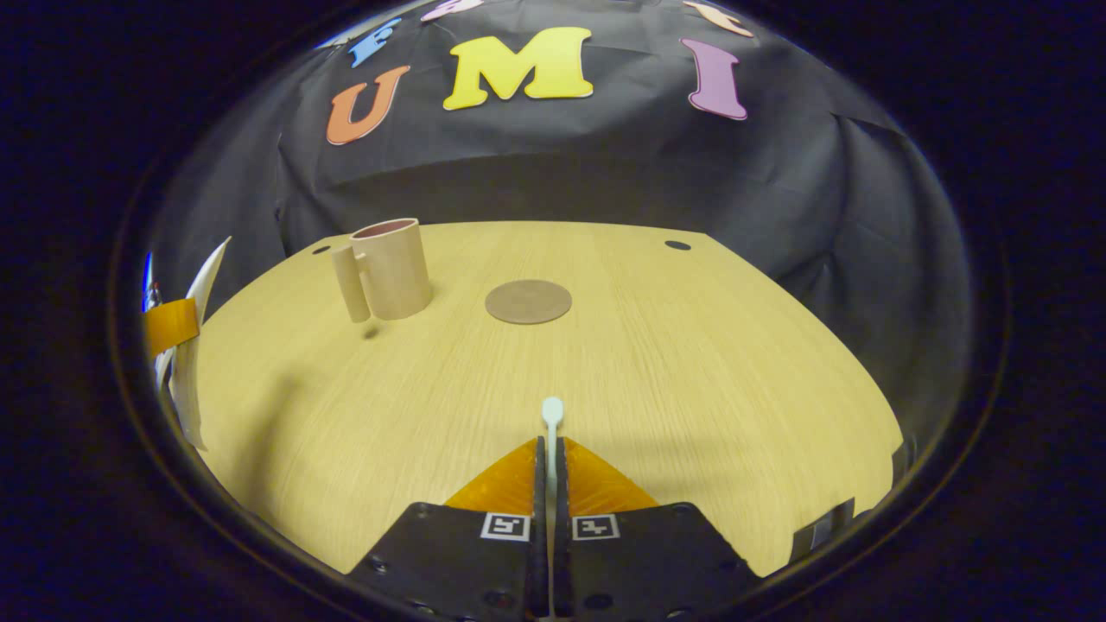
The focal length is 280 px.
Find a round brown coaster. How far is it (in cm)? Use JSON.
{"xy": [528, 301], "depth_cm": 28.1}
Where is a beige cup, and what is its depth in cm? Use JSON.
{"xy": [382, 260], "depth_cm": 21.6}
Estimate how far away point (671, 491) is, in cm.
11.2
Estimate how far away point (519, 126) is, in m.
0.45
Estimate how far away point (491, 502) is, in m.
0.08
